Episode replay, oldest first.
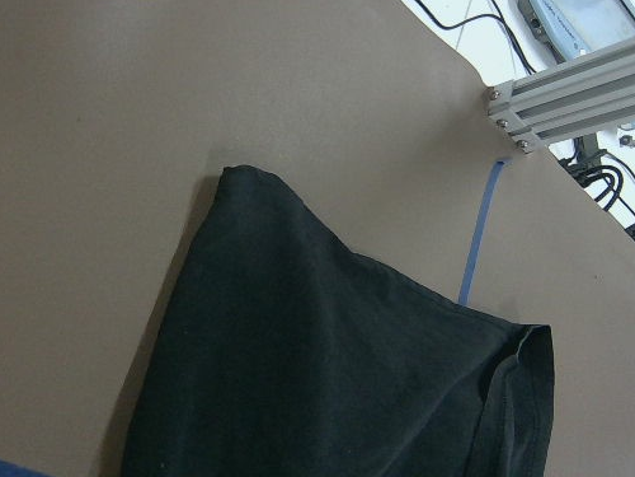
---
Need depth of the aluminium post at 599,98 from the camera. Measured from the camera, the aluminium post at 599,98 is 45.2 centimeters away.
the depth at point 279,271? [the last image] In camera coordinates, point 279,271 has a depth of 35.3 centimeters.
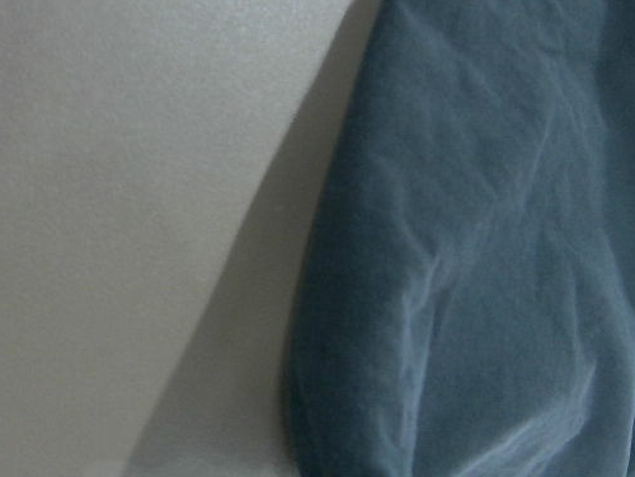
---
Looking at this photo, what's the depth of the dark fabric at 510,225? The camera is separated from the dark fabric at 510,225 by 20.1 centimeters.
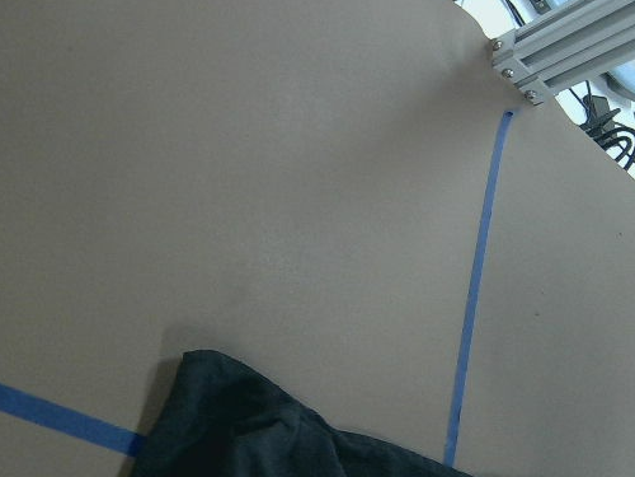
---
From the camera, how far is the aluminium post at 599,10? The photo places the aluminium post at 599,10 at a depth of 42.5 centimeters.
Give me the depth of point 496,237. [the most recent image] The distance between the lens and point 496,237 is 46.6 centimeters.
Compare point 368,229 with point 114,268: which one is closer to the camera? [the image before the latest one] Looking at point 368,229 and point 114,268, the camera sits closer to point 114,268.
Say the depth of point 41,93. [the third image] The distance between the lens and point 41,93 is 28.5 centimeters.
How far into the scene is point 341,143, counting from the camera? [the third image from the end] The camera's distance to point 341,143 comes out to 41.0 centimeters.
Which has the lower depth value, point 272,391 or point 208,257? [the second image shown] Of the two, point 272,391 and point 208,257, the one nearest the camera is point 208,257.
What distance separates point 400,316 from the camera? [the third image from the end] Relative to the camera, point 400,316 sits at a depth of 41.9 centimeters.
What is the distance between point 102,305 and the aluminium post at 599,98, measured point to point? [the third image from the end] From point 102,305 to the aluminium post at 599,98 it is 38.8 centimeters.
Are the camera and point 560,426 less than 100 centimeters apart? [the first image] yes
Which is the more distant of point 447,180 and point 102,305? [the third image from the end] Of the two, point 447,180 and point 102,305, the farther is point 447,180.
